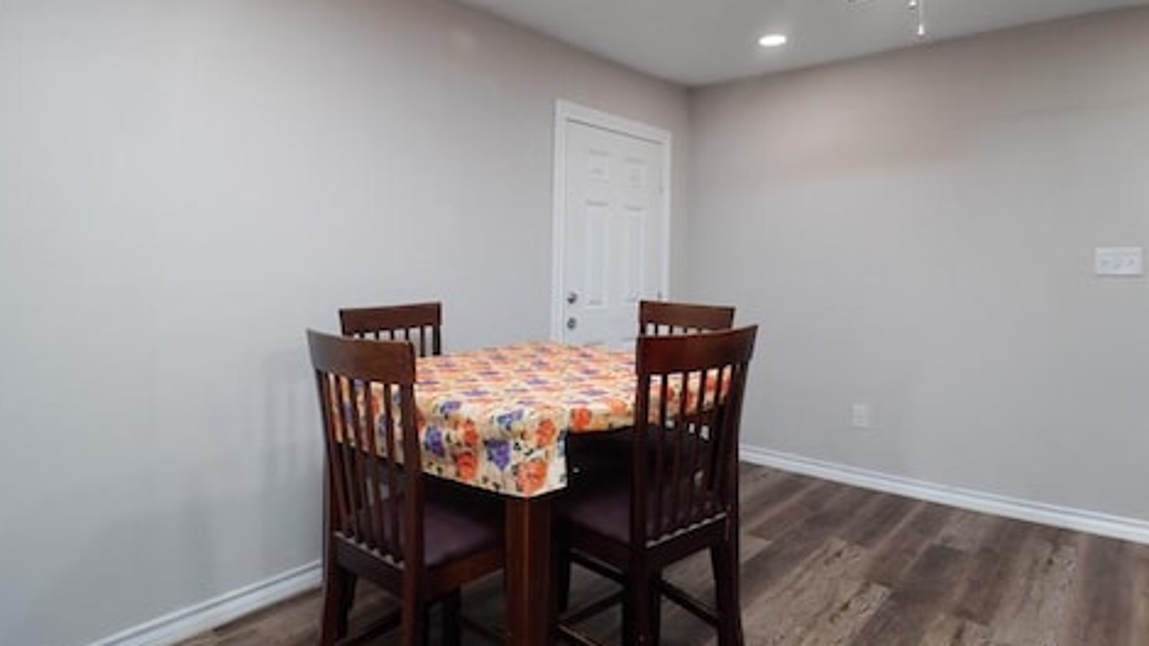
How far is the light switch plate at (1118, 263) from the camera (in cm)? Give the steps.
Edges: (1093, 261), (1143, 261)
Actual size ≈ 22.4 cm
Size in the image = 1143 − 1093 = 50 px
Focal length ≈ 650 px
Distance = focal length × actual size ÷ size in the image = 650 × 22.4 ÷ 50 = 291.2 cm
